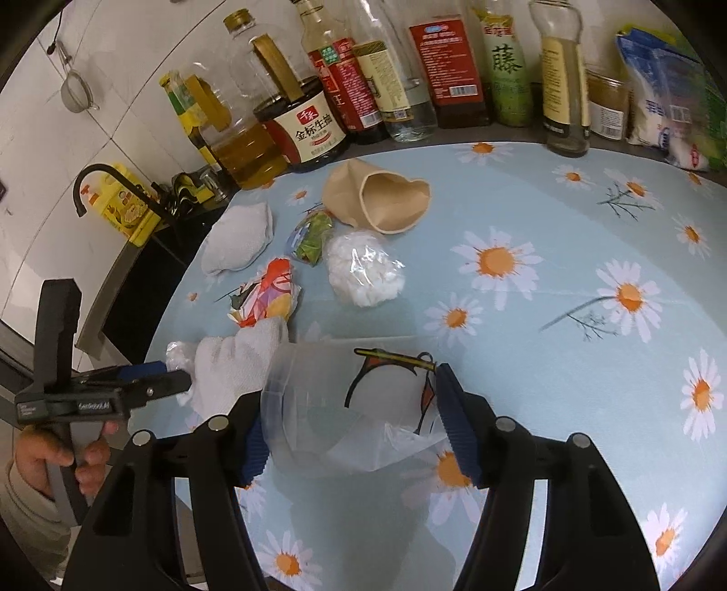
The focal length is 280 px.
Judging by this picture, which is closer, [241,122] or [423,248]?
[423,248]

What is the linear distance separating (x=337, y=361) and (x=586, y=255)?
184 mm

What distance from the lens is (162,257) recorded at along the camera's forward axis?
62.7 cm

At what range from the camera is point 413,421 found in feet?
0.342

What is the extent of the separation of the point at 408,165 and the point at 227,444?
0.293 metres

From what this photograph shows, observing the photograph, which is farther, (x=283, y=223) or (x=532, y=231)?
(x=283, y=223)

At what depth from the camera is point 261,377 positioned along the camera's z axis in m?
0.169

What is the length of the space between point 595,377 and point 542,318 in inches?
2.02

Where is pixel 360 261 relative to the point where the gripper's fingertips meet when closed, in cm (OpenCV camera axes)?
(-0.1, -6.2, 4.2)

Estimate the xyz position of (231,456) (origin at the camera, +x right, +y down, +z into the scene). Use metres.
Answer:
(-0.038, 0.046, 0.067)

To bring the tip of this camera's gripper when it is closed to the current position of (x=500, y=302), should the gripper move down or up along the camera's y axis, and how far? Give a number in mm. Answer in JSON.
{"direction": "up", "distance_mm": 36}

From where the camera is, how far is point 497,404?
134mm

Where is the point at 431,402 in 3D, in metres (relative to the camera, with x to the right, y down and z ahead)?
(0.029, 0.041, 0.106)

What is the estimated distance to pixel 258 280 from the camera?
0.675 ft

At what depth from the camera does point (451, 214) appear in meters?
0.214

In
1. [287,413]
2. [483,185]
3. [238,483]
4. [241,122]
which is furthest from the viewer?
[241,122]

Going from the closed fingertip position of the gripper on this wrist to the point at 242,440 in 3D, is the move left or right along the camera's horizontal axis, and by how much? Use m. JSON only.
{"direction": "left", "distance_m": 0.037}

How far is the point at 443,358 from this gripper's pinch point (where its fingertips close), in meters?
0.057

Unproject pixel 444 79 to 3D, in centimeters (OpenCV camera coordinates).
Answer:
(9.4, -24.8, 22.8)

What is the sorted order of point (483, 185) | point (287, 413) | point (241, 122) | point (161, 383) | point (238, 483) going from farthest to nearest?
point (241, 122) → point (483, 185) → point (161, 383) → point (287, 413) → point (238, 483)

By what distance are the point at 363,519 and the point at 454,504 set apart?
0.053m

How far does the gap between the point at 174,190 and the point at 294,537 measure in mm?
644

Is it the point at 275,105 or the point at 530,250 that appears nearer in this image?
the point at 530,250

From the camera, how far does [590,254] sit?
0.148 m

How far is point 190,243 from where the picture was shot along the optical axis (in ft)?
1.875

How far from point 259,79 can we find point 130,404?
0.404 metres

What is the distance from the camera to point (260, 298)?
0.198 m
